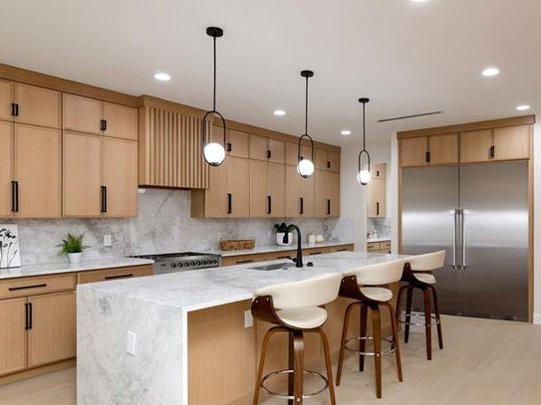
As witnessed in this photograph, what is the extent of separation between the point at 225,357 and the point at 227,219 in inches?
142

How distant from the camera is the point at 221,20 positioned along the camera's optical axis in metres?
2.96

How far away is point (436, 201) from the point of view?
5.86m

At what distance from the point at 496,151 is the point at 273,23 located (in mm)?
3780

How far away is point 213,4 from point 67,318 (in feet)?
9.61

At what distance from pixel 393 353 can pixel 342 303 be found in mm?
757

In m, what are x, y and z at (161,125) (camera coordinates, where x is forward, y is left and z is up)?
(5.06, 1.16, 0.83)

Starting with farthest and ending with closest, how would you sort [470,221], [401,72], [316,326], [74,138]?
[470,221] → [74,138] → [401,72] → [316,326]

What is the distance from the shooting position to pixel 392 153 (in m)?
6.34

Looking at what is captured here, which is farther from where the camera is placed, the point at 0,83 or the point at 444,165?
the point at 444,165

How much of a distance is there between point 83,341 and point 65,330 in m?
1.30

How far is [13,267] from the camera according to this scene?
14.0 feet

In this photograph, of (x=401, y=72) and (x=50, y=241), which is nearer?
(x=401, y=72)

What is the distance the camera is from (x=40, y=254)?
4487mm

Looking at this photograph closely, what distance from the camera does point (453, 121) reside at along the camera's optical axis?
218 inches

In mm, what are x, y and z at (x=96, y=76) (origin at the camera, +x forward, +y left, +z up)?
(4222, 1531, 1125)

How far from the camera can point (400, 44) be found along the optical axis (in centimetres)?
316

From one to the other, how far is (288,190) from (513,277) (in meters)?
3.39

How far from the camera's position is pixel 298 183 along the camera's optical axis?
6.97 m

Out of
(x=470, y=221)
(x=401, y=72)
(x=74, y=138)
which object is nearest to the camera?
(x=401, y=72)

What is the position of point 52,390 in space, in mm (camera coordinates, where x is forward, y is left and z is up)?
(3590, 1664, -1464)

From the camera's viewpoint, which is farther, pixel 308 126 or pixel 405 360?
pixel 308 126

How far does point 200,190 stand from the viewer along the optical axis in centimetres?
566
